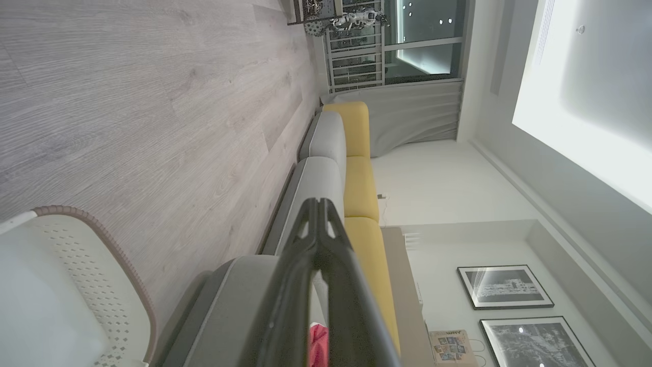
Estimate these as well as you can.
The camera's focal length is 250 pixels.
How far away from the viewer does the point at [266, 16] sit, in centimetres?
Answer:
~153.7 centimetres.
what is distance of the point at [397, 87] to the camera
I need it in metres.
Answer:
~3.564 metres.
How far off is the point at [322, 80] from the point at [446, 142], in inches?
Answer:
~85.9 inches.
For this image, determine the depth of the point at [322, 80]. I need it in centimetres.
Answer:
~359.3 centimetres.
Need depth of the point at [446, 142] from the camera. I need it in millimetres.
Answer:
~3957 millimetres.
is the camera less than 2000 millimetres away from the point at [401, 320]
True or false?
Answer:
True.
